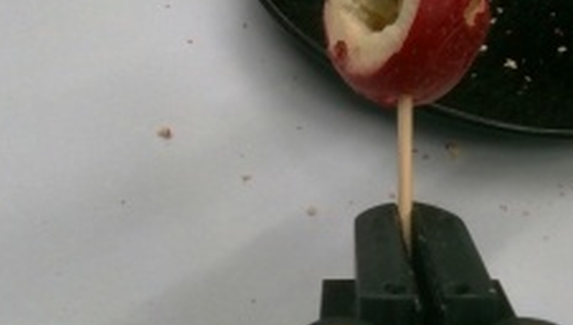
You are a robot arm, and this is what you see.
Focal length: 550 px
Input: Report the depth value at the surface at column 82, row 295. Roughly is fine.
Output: 15 centimetres
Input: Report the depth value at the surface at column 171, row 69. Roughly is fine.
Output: 21 centimetres
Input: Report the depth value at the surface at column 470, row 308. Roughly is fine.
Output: 7 centimetres
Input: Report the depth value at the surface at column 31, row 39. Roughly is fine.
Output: 22 centimetres
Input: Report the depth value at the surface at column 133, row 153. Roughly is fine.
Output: 18 centimetres
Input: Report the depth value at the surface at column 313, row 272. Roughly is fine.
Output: 16 centimetres
